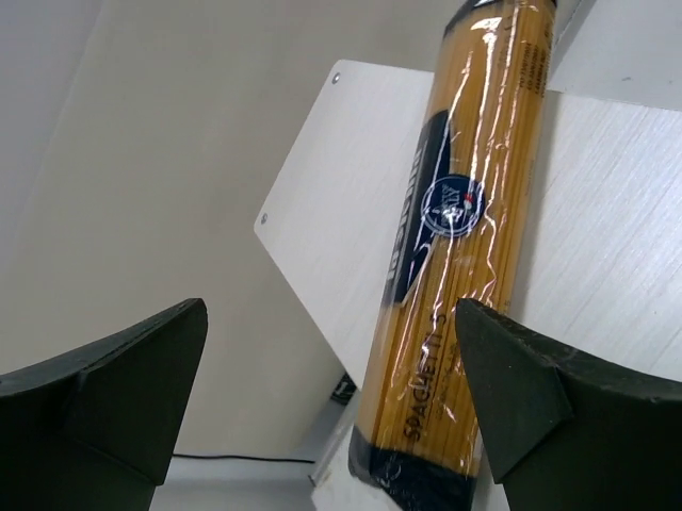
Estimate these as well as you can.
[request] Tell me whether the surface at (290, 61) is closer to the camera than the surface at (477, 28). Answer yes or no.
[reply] No.
